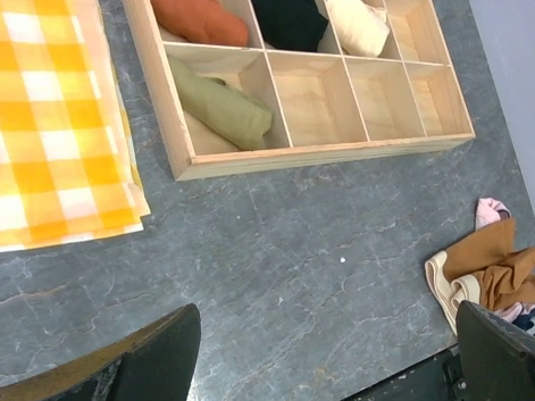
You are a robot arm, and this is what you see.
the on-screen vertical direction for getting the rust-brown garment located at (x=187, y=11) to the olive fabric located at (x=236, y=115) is down
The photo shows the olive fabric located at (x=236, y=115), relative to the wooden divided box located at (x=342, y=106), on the left.
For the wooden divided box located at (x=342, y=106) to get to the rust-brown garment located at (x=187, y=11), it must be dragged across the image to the left.
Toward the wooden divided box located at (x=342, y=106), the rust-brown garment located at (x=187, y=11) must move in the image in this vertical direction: down.
